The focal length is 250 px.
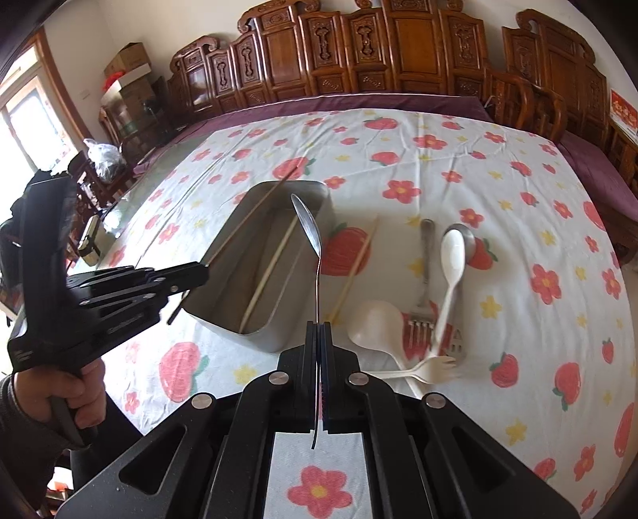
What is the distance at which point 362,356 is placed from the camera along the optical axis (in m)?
0.218

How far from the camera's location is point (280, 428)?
0.066 meters

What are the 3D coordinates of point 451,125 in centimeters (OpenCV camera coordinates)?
(30.6, -32.8, 43.1)

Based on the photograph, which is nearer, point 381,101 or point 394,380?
point 394,380

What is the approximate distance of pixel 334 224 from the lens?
320 millimetres

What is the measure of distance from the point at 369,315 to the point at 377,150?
331 mm

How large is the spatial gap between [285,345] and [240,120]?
1249 millimetres

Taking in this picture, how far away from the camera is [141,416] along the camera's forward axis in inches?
8.47

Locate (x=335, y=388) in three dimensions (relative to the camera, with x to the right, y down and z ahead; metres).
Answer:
(0.006, 0.040, 0.076)

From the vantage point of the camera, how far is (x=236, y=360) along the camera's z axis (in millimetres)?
242

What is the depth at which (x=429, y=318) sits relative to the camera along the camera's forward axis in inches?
8.75

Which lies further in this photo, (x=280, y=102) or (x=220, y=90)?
(x=220, y=90)

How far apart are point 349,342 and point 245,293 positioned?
139 millimetres

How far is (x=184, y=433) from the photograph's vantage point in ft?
0.163

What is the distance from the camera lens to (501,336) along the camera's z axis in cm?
18.9

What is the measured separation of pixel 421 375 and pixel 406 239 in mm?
163

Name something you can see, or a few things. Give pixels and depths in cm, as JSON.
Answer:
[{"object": "cream ladle spoon", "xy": [375, 323], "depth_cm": 21.0}, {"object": "metal spoon bowl", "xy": [469, 240], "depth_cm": 24.4}, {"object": "white plastic fork", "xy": [423, 369], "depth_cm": 18.1}, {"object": "white plastic spoon", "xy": [451, 264], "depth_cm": 24.1}, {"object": "pale chopstick", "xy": [355, 268], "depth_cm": 27.5}, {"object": "metal fork", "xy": [426, 272], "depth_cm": 25.2}]

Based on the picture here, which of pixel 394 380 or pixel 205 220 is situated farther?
pixel 205 220
